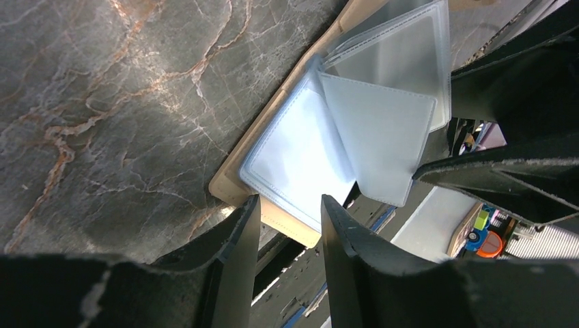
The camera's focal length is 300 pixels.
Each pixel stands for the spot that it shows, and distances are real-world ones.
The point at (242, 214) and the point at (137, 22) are 7 cm apart.
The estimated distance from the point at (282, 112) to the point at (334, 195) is 8 cm.
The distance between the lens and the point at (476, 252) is 76 cm.
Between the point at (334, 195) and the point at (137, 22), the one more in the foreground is the point at (137, 22).
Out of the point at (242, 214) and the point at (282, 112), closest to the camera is the point at (242, 214).
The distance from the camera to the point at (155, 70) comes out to 10 cm.
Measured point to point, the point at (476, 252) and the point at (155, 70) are 88 cm apart.
